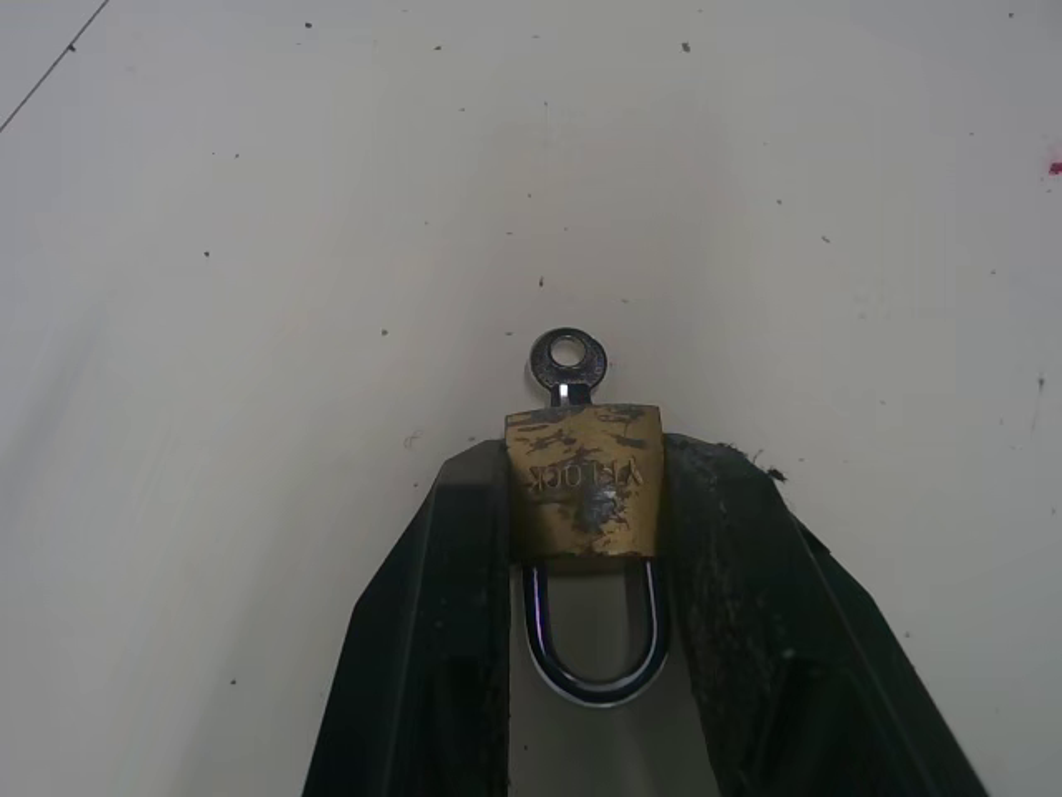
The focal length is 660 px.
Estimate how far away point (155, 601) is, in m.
0.098
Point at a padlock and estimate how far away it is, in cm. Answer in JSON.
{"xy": [584, 460], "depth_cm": 9.0}
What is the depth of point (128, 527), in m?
0.103
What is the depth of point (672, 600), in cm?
8.8
